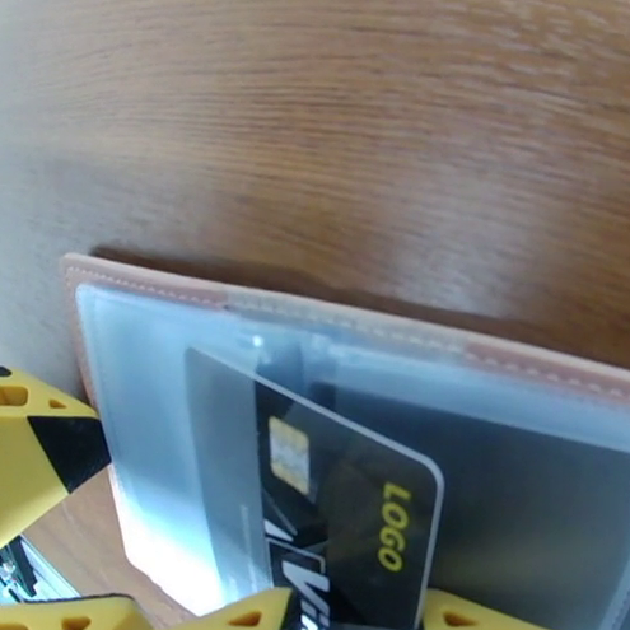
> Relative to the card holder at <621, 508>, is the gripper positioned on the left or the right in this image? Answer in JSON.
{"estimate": "left"}
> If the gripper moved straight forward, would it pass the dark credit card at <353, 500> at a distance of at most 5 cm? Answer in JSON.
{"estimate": true}
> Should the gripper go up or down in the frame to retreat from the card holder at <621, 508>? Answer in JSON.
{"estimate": "down"}
